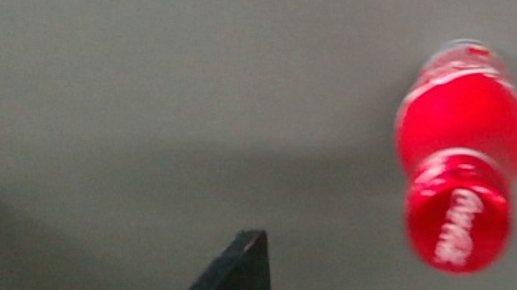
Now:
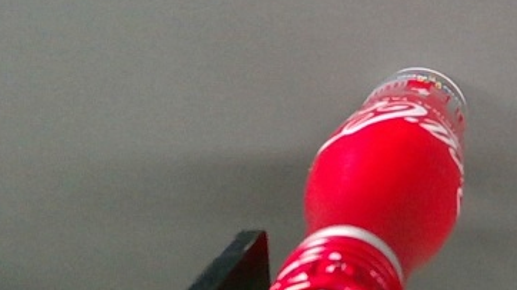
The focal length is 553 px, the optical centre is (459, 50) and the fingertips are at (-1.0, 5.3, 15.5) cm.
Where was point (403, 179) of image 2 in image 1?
[493, 120]
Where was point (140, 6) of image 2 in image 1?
out of view
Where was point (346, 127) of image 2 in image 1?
[431, 80]
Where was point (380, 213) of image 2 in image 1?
[485, 141]
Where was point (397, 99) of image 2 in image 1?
[467, 60]
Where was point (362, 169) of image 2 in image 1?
[457, 110]
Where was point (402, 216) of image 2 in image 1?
[501, 145]
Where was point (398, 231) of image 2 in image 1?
[501, 154]
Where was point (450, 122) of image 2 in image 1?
[510, 85]
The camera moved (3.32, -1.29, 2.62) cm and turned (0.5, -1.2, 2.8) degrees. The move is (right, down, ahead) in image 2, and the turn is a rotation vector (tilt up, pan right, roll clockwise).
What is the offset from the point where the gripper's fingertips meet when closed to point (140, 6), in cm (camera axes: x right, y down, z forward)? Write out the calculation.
Match in image 1: out of view, so can't triangulate
Depth ≈ 28.3 cm
Right of the camera ≈ -16.5 cm
Down from the camera ≈ -2.3 cm
Offset = (right, down, depth) - fingertips = (-16.5, -2.3, 28.3) - (-1.0, 5.3, 15.5) = (-15.5, -7.6, 12.8) cm
Would closing now pinch that exact spot? no
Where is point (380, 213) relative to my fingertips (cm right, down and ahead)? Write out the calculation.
Match in image 1: (485, 141)
Lens distortion: small
With the camera's turn undone = (485, 141) rotated by (-0.5, 1.2, -2.8) degrees = (501, 144)
Shift in x = 501 - 380 = 121 px
Pixels from centre = 501 - 459 = 42 px
Depth = (focal length · move right - pixels from centre · move ahead) / shift = (553 · 3.32 - 42 · 2.62) / 121 = (1835.96 - 110.04) / 121 = 1725.92 / 121 = 14.3 cm
Right of the camera = (x - centre x) · depth / focal length = (380 - 459) · 14.3 / 553 = -2.0 cm
Down from the camera = (y - centre y) · depth / focal length = (213 - 50) · 14.3 / 553 = 4.2 cm
Offset = (right, down, depth) - fingertips = (-2.0, 4.2, 14.3) - (-1.0, 5.3, 15.5) = (-1.0, -1.1, -1.2) cm
Would closing now pinch that exact spot? maybe
